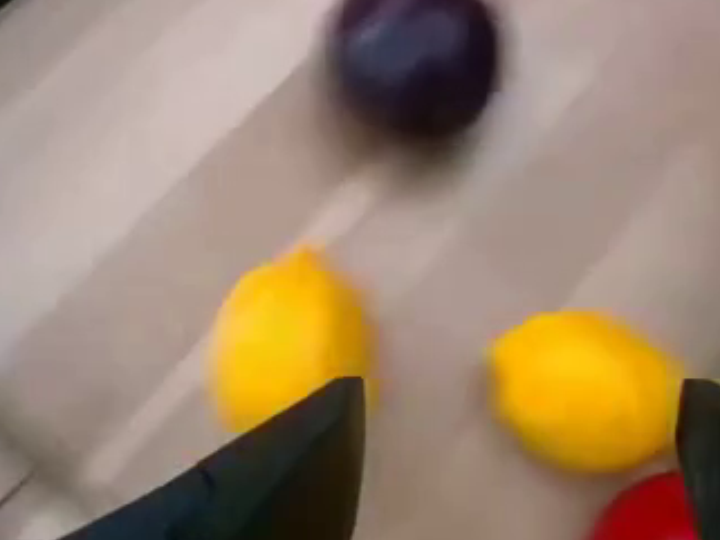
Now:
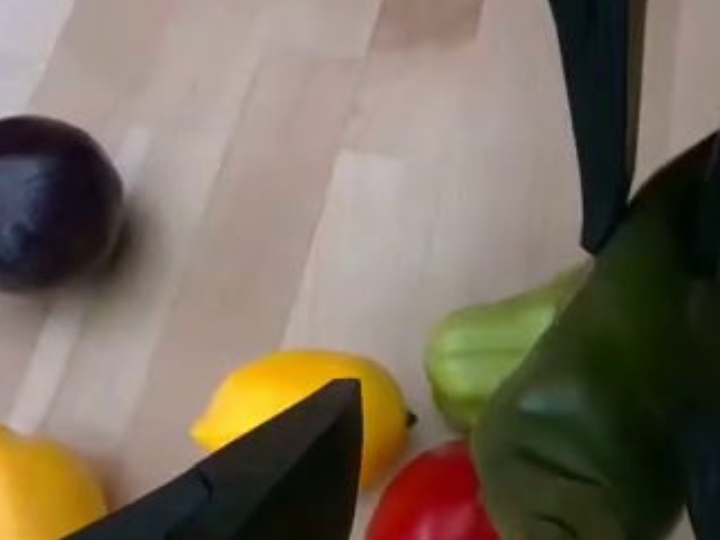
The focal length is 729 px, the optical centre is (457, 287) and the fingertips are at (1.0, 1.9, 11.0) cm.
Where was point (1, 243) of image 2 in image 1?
[393, 78]
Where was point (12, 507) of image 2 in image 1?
[315, 340]
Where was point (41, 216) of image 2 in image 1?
[428, 69]
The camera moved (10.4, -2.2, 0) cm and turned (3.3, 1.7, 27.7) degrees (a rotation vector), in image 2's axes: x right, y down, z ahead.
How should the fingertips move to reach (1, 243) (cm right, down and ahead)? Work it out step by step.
In image 1: (393, 78)
Lens distortion: small
With the camera's turn undone = (393, 78) rotated by (-3.3, -1.7, -27.7) degrees = (294, 178)
Parallax in x = 294 - 1 = 293 px
Pixels from centre = 294 - 457 = -163 px
Depth = (focal length * move right - pixels from centre * move ahead) / parallax = (729 * 10.4 - (-163) * 0) / 293 = (7581.6 - 0) / 293 = 7581.6 / 293 = 25.9 cm
Right of the camera ~ -16.4 cm
Down from the camera ~ -1.6 cm
Offset = (right, down, depth) - fingertips = (-16.4, -1.6, 25.9) - (1.0, 1.9, 11.0) = (-17.4, -3.5, 14.9) cm
Would the fingertips close on that exact spot? no
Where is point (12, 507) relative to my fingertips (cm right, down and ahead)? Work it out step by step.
In image 1: (315, 340)
Lens distortion: small
With the camera's turn undone = (315, 340) rotated by (-3.3, -1.7, -27.7) degrees = (344, 447)
Parallax in x = 344 - 12 = 332 px
Pixels from centre = 344 - 457 = -113 px
Depth = (focal length * move right - pixels from centre * move ahead) / parallax = (729 * 10.4 - (-113) * 0) / 332 = (7581.6 - 0) / 332 = 7581.6 / 332 = 22.8 cm
Right of the camera ~ -14.1 cm
Down from the camera ~ 7.0 cm
Offset = (right, down, depth) - fingertips = (-14.1, 7.0, 22.8) - (1.0, 1.9, 11.0) = (-15.1, 5.1, 11.8) cm
Would the fingertips close on that exact spot? no
